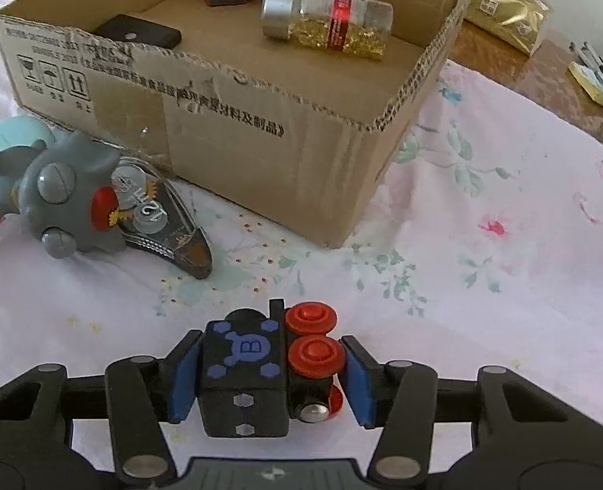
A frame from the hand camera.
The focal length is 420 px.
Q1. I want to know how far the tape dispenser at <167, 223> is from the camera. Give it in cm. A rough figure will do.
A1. 20 cm

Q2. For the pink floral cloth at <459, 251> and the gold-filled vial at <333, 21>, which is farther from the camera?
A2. the gold-filled vial

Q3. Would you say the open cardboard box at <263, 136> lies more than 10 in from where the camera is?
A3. no

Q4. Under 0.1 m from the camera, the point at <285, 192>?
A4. no

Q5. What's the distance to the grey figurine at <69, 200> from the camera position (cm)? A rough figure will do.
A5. 16 cm

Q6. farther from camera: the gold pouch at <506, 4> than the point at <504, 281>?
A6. yes

